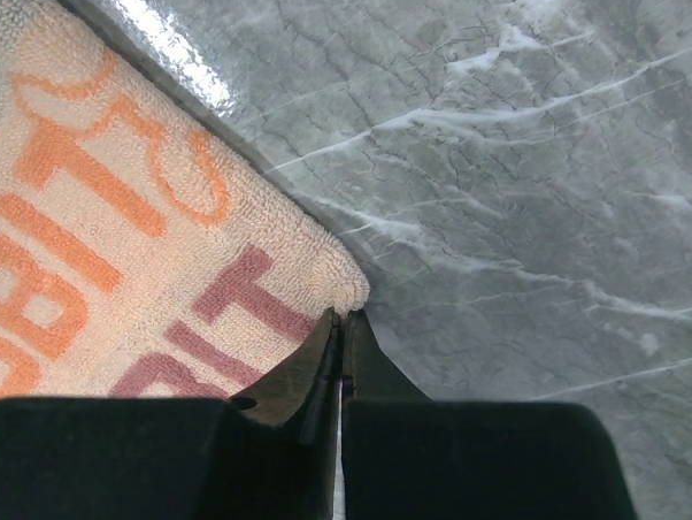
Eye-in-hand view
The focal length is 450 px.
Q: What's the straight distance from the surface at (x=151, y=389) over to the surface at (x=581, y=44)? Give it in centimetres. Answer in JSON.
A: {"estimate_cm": 17.2}
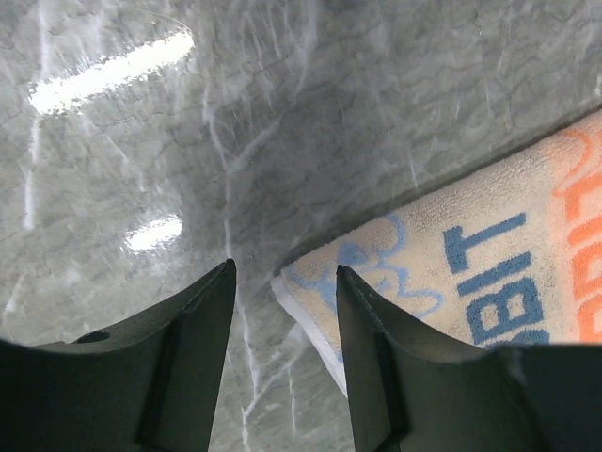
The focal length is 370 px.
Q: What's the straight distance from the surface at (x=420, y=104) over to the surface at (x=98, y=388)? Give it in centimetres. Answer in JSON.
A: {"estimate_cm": 14.6}
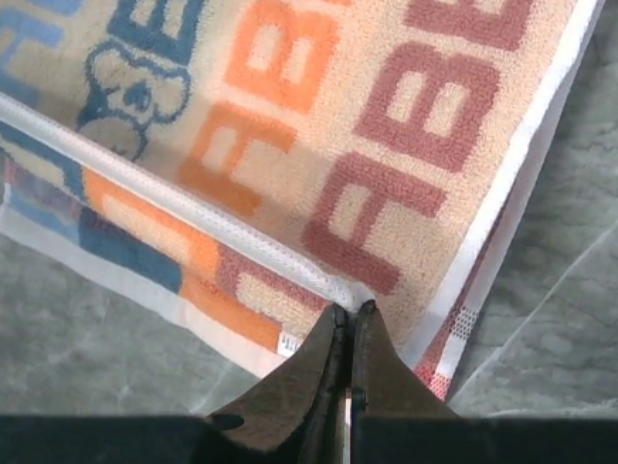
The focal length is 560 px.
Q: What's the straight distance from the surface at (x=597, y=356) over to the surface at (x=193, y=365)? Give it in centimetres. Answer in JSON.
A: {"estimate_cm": 17.5}
